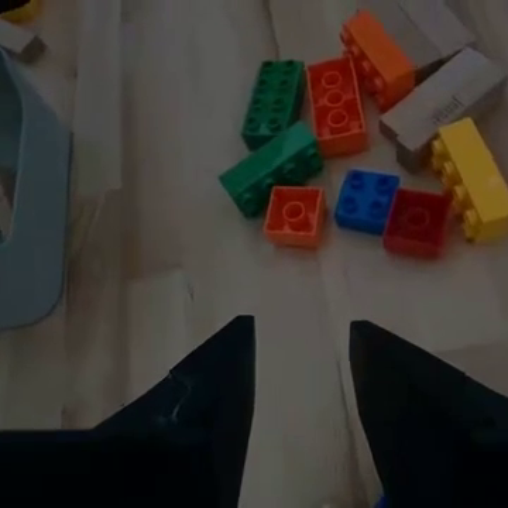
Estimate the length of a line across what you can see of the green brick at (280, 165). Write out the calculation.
Real span ≈ 6.2 cm
Opposite edges: (233, 199), (315, 141)
Span in the image = √((315 − 233)² + (199 − 141)²) = 100 px
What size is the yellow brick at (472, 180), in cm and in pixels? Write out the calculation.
Real span ≈ 6.9 cm
Opposite edges: (446, 125), (499, 236)
Span in the image = √((499 − 446)² + (236 − 125)²) = 123 px
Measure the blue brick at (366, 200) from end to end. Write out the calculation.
Real span ≈ 3.6 cm
Opposite edges: (359, 230), (373, 172)
Span in the image = √((373 − 359)² + (230 − 172)²) = 60 px
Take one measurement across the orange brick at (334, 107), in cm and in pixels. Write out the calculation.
Real span ≈ 3.2 cm
Opposite edges: (313, 112), (360, 103)
Span in the image = √((360 − 313)² + (112 − 103)²) = 48 px
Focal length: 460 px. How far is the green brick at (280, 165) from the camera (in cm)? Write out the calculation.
Depth = focal length × real span ÷ span in the image = 460 × 6.2 ÷ 100 = 28.5 cm
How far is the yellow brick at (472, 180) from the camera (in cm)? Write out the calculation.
Depth = focal length × real span ÷ span in the image = 460 × 6.9 ÷ 123 = 25.8 cm
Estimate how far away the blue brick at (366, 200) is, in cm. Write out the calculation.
Depth = focal length × real span ÷ span in the image = 460 × 3.6 ÷ 60 = 27.6 cm
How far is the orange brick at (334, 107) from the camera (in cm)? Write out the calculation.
Depth = focal length × real span ÷ span in the image = 460 × 3.2 ÷ 48 = 30.7 cm
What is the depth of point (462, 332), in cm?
25.0
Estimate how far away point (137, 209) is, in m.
0.343
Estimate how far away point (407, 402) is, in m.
0.074
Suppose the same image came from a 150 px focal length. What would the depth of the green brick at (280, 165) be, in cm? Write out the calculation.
Depth = focal length × real span ÷ span in the image = 150 × 6.2 ÷ 100 = 9.3 cm
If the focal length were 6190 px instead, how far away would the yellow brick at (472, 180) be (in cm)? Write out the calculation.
Depth = focal length × real span ÷ span in the image = 6190 × 6.9 ÷ 123 = 347.2 cm
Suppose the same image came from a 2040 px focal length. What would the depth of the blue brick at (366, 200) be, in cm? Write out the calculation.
Depth = focal length × real span ÷ span in the image = 2040 × 3.6 ÷ 60 = 122.4 cm
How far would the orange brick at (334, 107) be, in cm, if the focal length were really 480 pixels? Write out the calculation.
Depth = focal length × real span ÷ span in the image = 480 × 3.2 ÷ 48 = 32.0 cm
